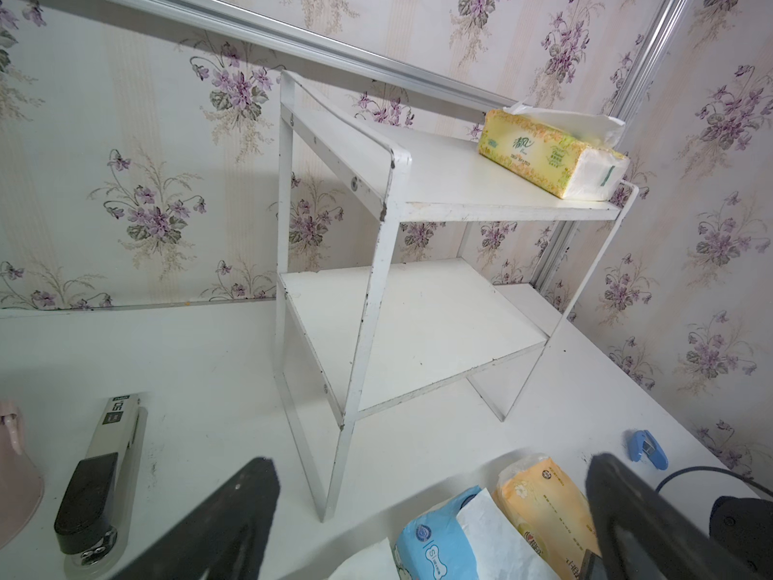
Input: Sideways move to line up with the grey stapler located at (103, 467), please. Answer in metres. Format: JSON Positive means right.
Output: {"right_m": -0.287}
Input: Compute the distance along the gripper's forward axis from the finger tips to the grey stapler located at (103, 467). Answer in metres. Format: JSON
Output: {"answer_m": 0.123}
